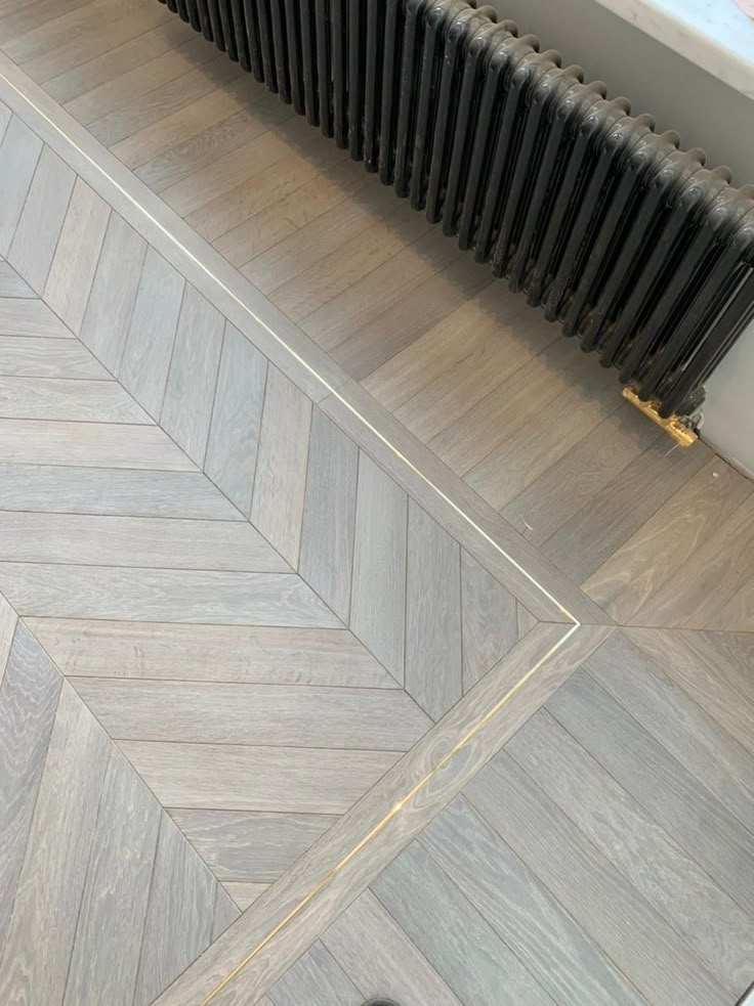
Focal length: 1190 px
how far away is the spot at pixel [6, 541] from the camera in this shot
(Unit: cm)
173.7
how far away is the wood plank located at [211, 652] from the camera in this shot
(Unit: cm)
167.0
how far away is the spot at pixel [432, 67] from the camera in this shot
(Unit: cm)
167.9
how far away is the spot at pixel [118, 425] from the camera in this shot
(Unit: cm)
183.7
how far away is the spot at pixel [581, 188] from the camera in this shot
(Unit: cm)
161.9
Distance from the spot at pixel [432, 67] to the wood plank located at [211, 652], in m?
0.885
